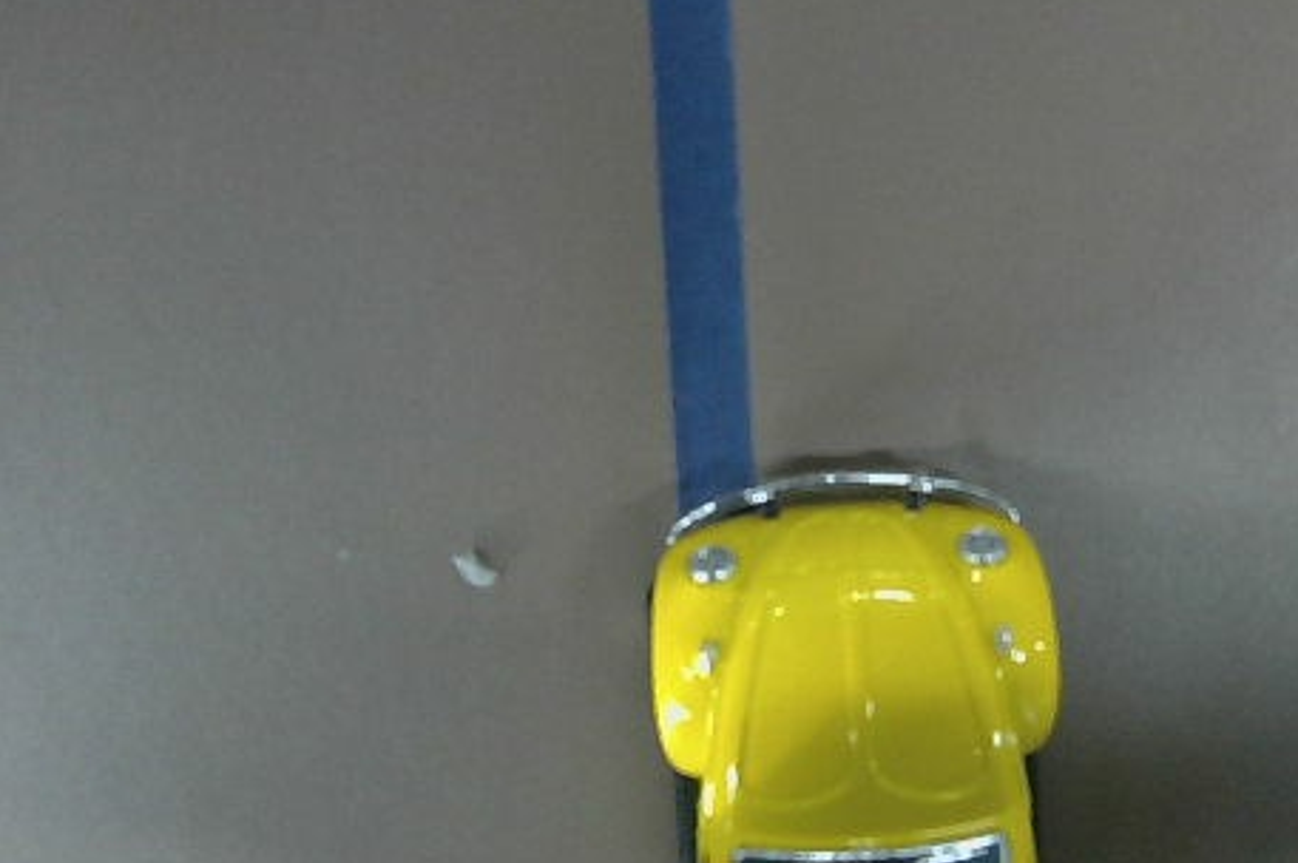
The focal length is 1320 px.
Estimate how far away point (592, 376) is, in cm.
16.6
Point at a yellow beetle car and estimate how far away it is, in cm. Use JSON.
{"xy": [853, 620], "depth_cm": 14.8}
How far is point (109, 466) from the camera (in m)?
0.168
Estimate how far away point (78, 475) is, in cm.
16.8
